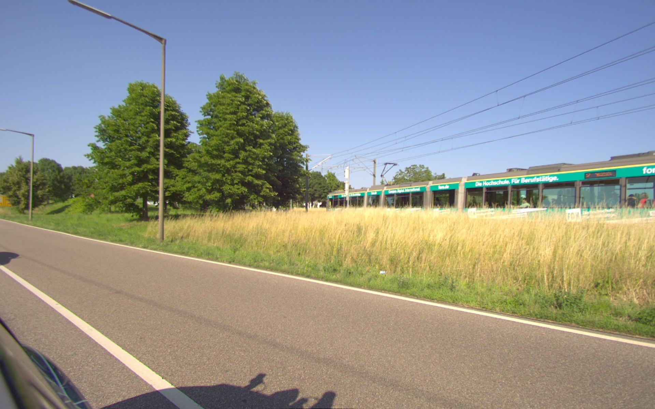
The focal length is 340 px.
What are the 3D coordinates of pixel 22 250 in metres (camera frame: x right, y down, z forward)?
(-11.43, 1.74, 12.95)

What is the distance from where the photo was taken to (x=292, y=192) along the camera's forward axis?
30227 mm

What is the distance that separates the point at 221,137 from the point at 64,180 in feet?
238

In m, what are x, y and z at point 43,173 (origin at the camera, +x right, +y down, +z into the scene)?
(-59.99, -6.18, 73.23)

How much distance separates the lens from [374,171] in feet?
136

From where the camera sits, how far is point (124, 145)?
2462cm

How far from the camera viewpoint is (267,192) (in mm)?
24407

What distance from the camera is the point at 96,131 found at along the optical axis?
24340 millimetres

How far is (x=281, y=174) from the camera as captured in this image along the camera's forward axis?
29686 mm

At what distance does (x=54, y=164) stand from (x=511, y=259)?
3666 inches

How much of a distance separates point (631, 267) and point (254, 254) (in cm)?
842

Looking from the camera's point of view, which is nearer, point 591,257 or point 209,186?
point 591,257

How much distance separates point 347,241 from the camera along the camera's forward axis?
11.3 meters

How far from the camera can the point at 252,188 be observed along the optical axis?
24.4 m

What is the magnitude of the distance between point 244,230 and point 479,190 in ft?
49.2

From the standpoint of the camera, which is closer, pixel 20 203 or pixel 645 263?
pixel 645 263

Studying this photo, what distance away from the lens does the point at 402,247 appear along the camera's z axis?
9.51 meters

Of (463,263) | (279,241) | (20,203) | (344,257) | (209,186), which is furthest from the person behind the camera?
(20,203)

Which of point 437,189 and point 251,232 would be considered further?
point 437,189

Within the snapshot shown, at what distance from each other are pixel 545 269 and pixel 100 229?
25.4 metres

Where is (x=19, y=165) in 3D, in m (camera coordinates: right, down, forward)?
(-53.31, -6.54, 59.83)

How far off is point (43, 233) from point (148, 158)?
8.36 m

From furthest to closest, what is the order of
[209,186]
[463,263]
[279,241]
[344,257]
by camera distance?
[209,186] → [279,241] → [344,257] → [463,263]
